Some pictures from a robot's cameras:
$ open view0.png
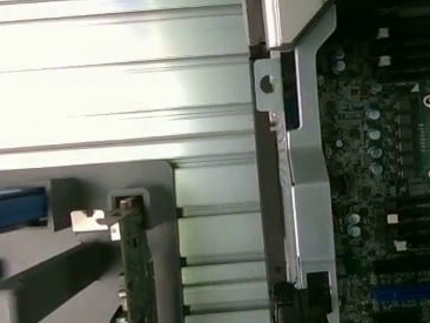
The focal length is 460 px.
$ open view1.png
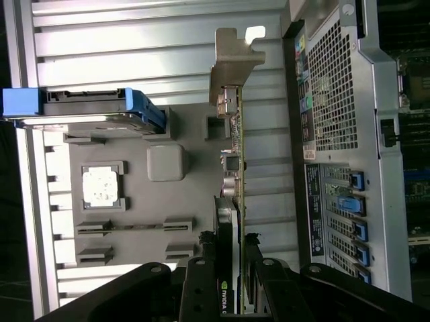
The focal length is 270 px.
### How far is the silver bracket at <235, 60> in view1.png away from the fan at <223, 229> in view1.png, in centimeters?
8.6 centimetres

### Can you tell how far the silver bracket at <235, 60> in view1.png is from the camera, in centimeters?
12.5 centimetres

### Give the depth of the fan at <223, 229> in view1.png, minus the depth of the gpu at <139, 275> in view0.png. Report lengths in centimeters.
-18.0 centimetres

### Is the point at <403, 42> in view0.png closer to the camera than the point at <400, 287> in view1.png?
No

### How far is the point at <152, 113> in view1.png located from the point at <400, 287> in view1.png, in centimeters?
24.4 centimetres

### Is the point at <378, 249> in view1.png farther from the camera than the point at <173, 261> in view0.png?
No

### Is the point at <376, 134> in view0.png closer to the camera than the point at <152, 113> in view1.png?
No

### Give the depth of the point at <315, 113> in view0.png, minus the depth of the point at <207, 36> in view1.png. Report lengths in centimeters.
-13.6 centimetres

